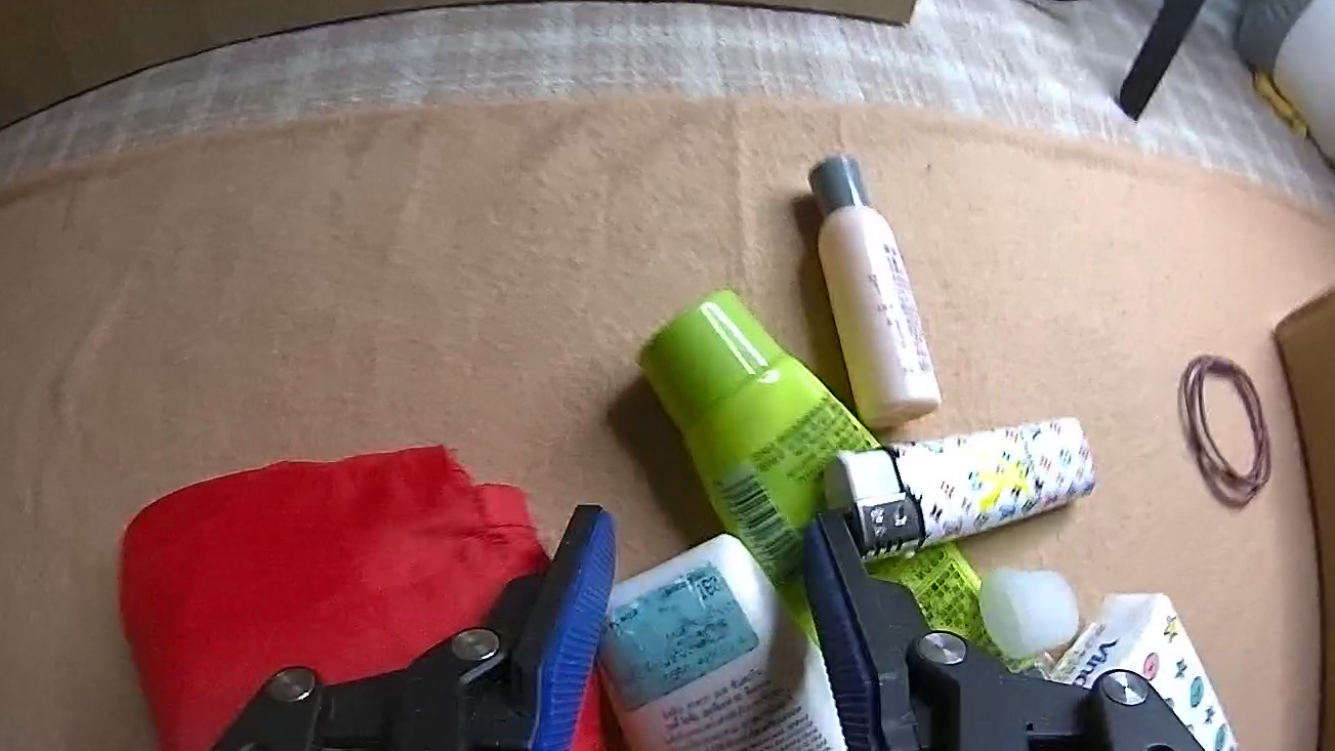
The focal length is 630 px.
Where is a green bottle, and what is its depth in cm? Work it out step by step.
Position in the image: (766, 430)
Edges: (699, 480), (812, 372)
Size in pixels = √((812 - 699)² + (480 - 372)²) = 156 px
Physical size ≈ 3.3 cm
Depth = focal length × physical size / size in pixels = 630 × 3.3 / 156 = 13.3 cm
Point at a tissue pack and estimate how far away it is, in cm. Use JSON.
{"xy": [1165, 656], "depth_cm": 11.0}
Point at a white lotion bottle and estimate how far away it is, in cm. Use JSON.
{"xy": [755, 738], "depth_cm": 10.2}
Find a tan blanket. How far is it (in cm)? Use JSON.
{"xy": [296, 295], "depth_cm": 14.6}
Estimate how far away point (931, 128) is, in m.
0.192
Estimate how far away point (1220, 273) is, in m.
0.195
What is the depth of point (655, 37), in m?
0.196
